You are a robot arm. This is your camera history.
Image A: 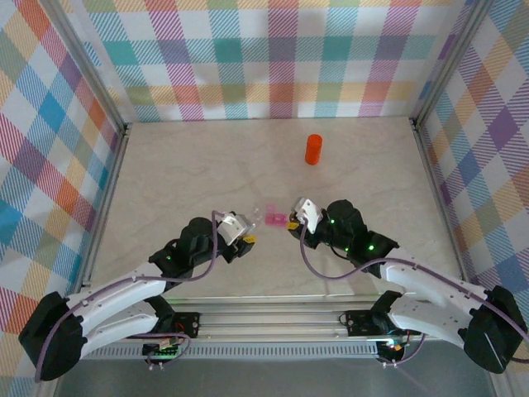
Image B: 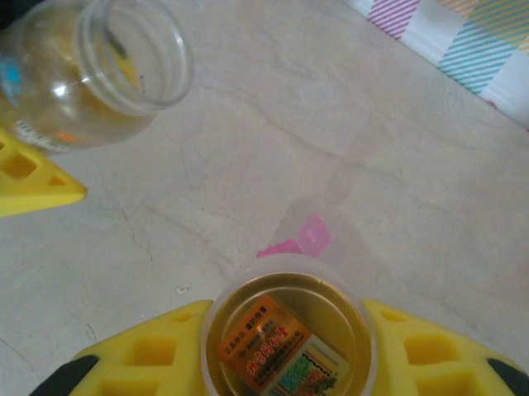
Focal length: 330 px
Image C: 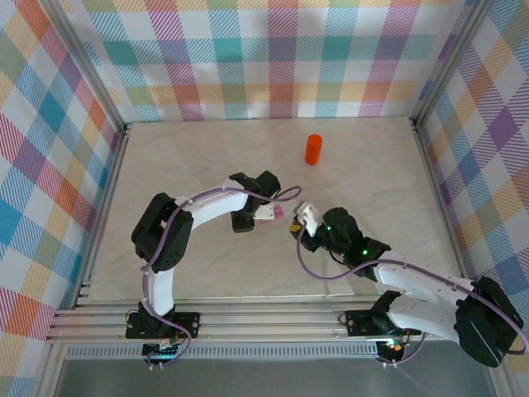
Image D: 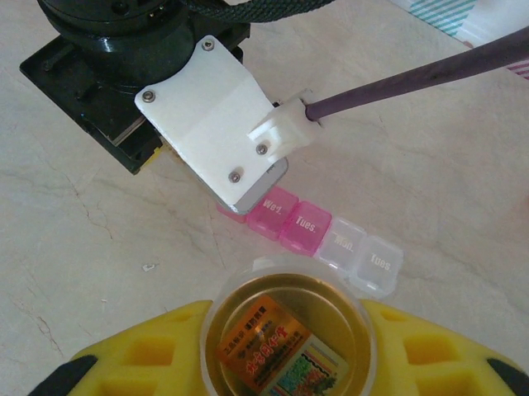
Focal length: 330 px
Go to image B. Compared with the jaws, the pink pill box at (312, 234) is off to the right.
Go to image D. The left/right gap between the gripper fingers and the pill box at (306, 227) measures 3.2 centimetres to the right.
